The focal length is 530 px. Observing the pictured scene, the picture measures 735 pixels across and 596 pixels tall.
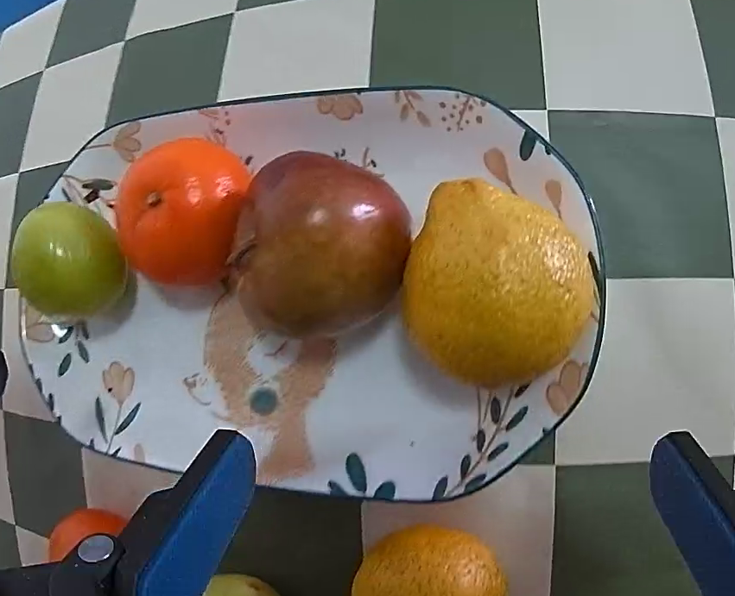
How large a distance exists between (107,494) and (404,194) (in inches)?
8.62

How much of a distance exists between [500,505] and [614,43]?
0.213 m

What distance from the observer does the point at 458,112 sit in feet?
0.645

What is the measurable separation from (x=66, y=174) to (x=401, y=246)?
0.192 metres

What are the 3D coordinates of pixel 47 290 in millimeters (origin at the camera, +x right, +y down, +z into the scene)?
(-140, -3, 201)

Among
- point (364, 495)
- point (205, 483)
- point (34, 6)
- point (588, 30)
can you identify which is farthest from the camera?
point (34, 6)

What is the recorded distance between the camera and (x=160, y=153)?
0.640 feet

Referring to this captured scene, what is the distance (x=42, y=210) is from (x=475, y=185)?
7.23 inches

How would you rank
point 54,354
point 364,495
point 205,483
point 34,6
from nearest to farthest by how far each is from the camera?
point 205,483, point 364,495, point 54,354, point 34,6

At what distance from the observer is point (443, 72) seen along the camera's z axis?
225 mm

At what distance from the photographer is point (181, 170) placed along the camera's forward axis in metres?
0.191

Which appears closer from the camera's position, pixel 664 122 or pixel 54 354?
pixel 664 122

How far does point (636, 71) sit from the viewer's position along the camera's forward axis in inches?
7.99

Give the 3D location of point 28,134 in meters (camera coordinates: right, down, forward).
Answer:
(-0.233, -0.106, 0.294)

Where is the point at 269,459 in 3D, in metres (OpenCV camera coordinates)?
(-0.041, 0.064, 0.206)

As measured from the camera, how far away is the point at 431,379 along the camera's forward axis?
0.205 m

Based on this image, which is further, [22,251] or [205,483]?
[22,251]

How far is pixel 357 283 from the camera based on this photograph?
0.164 meters

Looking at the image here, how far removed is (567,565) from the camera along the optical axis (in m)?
0.191

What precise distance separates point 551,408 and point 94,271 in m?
0.194

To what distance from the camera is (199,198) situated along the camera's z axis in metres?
0.190

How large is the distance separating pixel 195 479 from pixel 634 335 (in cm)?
17.2

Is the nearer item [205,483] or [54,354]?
[205,483]
